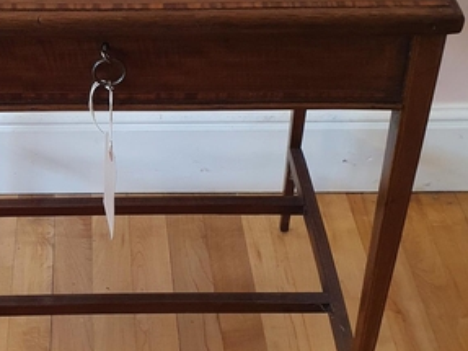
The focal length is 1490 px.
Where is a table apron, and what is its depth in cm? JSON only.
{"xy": [75, 59], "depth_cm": 127.9}
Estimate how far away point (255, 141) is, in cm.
191.4
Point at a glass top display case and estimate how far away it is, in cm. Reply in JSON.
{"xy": [108, 0], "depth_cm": 124.6}
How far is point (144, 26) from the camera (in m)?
1.242
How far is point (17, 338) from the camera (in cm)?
176.2
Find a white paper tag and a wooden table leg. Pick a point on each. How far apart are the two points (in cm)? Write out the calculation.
White paper tag: at (108, 154), depth ≈ 134.5 cm
Wooden table leg: at (388, 229), depth ≈ 137.6 cm
Difference in the image plane ≈ 26.9 cm
Depth difference = 137.6 - 134.5 = 3.1 cm
Straight-line distance = √(difference in the image plane² + depth difference²) = √(26.9² + 3.1²) = 27.1 cm
